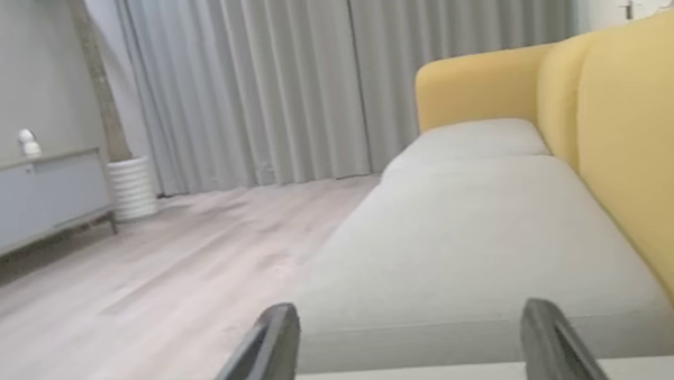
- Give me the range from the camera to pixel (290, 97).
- It's 158.9 in away.
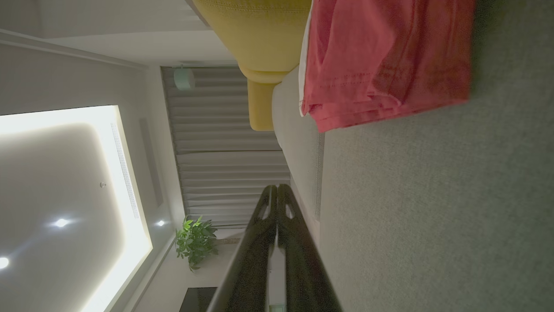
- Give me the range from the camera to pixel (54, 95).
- It's 77.7 in away.
